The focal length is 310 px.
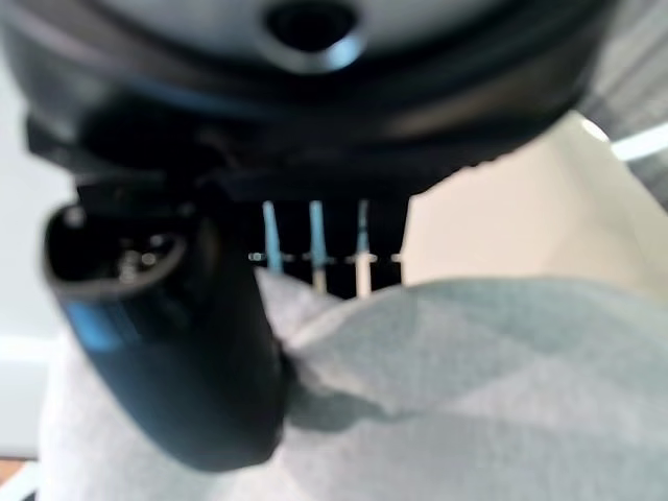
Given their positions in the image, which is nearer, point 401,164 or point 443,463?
point 401,164

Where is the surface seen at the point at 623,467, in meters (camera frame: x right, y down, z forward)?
(0.075, 0.053, 0.079)

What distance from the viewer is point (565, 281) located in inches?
4.14

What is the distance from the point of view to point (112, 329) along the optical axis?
0.061 metres

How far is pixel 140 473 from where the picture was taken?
111 millimetres

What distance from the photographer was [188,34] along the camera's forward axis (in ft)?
0.152

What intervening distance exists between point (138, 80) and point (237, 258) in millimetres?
38

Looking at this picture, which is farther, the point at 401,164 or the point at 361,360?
the point at 361,360

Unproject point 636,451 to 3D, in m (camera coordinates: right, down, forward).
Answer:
(0.079, 0.049, 0.080)

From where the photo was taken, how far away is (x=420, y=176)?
2.83 inches

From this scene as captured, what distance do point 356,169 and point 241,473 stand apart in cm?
10.0

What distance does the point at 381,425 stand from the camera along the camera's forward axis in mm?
91

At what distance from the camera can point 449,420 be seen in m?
0.089

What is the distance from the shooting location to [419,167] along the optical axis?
6.6cm

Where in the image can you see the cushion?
[491, 386]

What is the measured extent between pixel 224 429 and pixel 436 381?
61mm

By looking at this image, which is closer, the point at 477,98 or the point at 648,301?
the point at 477,98

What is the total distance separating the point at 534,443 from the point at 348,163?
0.289 feet
